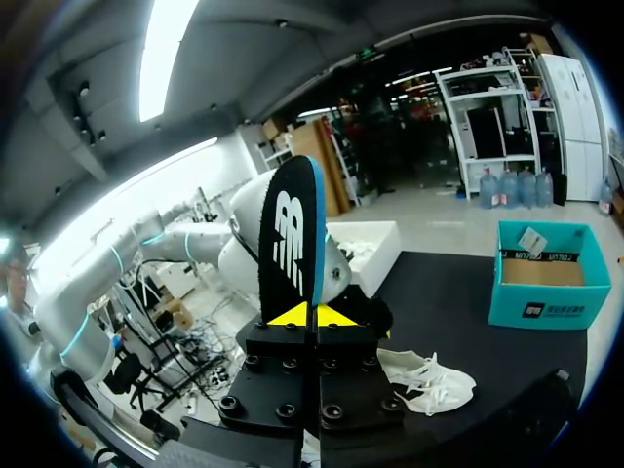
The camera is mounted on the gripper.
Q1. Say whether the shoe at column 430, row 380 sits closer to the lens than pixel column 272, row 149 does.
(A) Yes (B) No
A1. (A) Yes

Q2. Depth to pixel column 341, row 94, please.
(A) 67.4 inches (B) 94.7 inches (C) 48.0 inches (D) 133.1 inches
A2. (D) 133.1 inches

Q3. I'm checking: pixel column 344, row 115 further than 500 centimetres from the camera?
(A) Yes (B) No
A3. (B) No

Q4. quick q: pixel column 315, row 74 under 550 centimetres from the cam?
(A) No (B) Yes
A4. (B) Yes

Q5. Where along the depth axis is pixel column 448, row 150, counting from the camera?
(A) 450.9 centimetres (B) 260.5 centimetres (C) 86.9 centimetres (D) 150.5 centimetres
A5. (B) 260.5 centimetres

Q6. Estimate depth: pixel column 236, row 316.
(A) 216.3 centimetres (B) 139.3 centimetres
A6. (A) 216.3 centimetres

